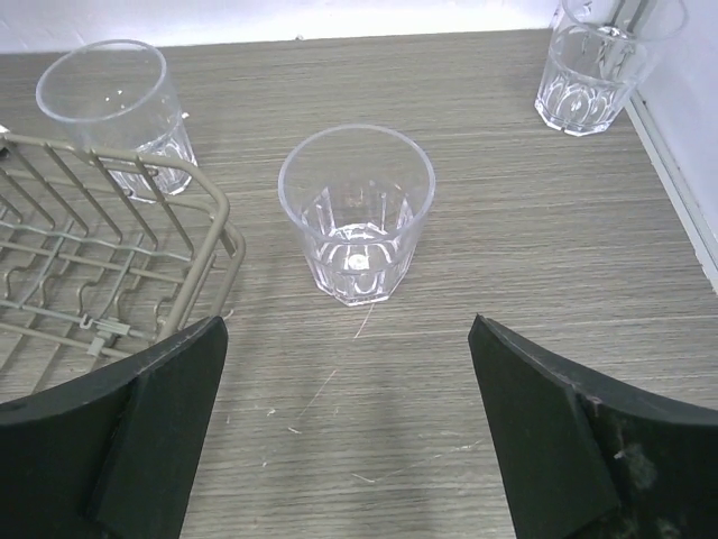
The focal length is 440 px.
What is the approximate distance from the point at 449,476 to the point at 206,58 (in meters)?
0.430

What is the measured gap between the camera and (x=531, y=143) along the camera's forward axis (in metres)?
0.366

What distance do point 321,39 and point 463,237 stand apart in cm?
27.1

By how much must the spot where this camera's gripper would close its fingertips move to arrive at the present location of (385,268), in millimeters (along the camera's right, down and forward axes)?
(21, -21, 105)

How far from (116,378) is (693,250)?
366 millimetres

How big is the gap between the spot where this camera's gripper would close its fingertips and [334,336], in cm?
13.8

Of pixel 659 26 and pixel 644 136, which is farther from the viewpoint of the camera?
pixel 659 26

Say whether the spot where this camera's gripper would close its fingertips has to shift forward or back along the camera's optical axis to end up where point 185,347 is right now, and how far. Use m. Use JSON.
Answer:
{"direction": "back", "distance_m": 0.035}

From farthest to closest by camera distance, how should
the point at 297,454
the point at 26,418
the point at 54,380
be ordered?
the point at 54,380, the point at 297,454, the point at 26,418

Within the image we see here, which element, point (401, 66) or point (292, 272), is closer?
point (292, 272)

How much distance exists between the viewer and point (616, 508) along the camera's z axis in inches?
2.72

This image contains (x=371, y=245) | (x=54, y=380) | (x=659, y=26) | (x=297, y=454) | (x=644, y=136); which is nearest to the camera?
(x=371, y=245)

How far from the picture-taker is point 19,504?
0.062 metres

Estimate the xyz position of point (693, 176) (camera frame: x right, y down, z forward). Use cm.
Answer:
(27.2, -7.8, 34.8)

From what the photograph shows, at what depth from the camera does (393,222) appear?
0.310 meters

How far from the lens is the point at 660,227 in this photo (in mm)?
320

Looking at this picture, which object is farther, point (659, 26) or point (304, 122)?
point (659, 26)

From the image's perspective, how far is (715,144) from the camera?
344mm

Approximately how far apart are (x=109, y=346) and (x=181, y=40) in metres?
0.345

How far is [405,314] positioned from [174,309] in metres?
0.151

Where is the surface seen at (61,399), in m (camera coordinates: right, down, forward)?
(-0.052, 0.022, 0.078)

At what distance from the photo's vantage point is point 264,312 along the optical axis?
296 mm

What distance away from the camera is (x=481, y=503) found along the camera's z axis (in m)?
0.235

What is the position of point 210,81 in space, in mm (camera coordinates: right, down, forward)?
(-137, -185, 419)

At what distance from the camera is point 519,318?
0.943 feet

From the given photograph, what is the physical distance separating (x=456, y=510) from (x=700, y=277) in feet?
0.755

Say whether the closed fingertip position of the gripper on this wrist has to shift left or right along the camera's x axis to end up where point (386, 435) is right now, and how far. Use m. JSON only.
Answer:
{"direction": "right", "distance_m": 0.022}
